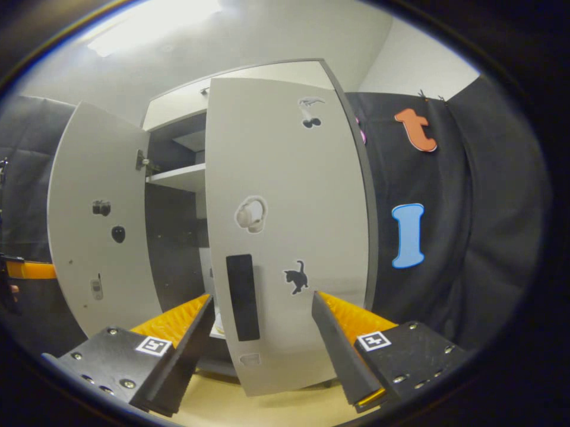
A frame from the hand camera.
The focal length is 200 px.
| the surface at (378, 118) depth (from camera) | 75.7cm |
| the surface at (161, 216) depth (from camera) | 45.3cm |
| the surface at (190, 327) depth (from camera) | 8.4cm |
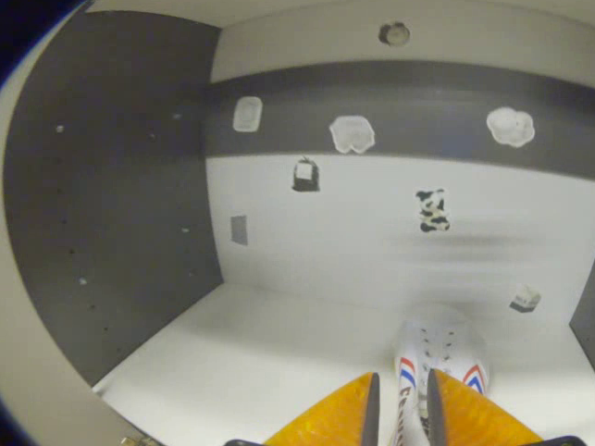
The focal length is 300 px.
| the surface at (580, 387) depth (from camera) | 13.4cm |
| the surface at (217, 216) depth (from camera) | 40.6cm |
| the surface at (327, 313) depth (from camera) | 34.0cm |
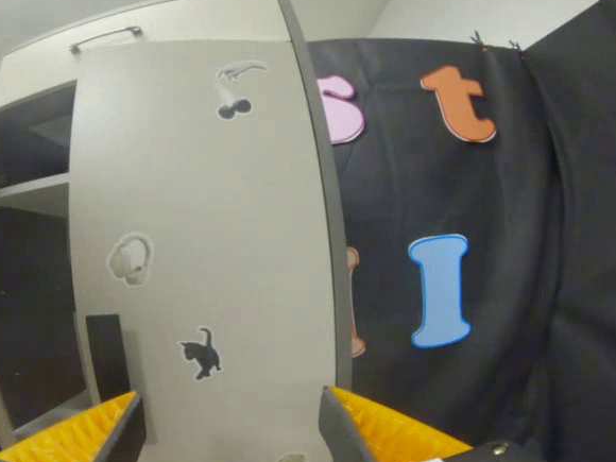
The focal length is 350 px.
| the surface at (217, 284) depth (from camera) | 34.6cm |
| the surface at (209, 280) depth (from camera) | 34.6cm |
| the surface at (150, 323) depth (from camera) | 33.1cm |
